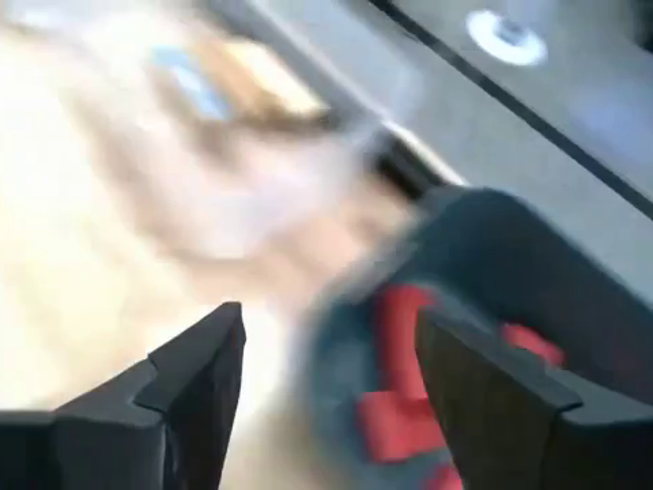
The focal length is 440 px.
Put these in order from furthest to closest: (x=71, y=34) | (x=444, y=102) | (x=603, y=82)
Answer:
1. (x=603, y=82)
2. (x=444, y=102)
3. (x=71, y=34)

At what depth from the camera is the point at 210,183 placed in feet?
0.896

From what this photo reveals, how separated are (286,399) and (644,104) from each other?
2149 millimetres

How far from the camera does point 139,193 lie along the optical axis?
0.260 m

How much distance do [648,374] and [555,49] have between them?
6.748 ft

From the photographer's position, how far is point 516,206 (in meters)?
0.213

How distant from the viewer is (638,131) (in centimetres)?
175.2

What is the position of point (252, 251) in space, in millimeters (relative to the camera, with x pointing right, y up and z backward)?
(-44, -4, -259)

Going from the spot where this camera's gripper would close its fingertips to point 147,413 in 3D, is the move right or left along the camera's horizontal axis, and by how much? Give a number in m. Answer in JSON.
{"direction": "left", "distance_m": 0.026}

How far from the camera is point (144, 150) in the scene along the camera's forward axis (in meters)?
0.275

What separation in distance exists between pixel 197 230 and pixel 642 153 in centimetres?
191.7

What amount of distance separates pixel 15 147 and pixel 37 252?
0.248ft

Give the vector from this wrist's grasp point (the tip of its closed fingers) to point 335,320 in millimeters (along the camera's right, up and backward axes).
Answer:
(1, -15, -99)

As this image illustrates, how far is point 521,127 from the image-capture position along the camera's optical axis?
1637 mm

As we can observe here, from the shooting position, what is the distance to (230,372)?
9.0 cm

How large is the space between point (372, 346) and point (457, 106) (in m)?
1.555

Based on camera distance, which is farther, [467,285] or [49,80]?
[49,80]

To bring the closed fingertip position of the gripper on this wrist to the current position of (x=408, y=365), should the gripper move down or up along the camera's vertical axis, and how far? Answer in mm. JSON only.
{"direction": "down", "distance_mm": 38}

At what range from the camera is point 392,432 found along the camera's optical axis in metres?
0.203

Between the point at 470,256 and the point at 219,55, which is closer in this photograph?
the point at 470,256

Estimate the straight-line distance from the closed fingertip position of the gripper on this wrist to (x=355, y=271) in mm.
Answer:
158

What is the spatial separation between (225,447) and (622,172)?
6.195 ft

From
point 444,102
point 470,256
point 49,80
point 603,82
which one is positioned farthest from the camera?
point 603,82

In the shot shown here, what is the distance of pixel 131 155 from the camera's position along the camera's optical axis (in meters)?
0.271

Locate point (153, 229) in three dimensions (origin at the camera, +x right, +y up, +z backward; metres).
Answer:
(-0.100, 0.009, -0.252)

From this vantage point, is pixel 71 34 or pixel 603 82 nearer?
pixel 71 34

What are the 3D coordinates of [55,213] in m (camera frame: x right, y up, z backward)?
(-0.155, 0.018, -0.244)
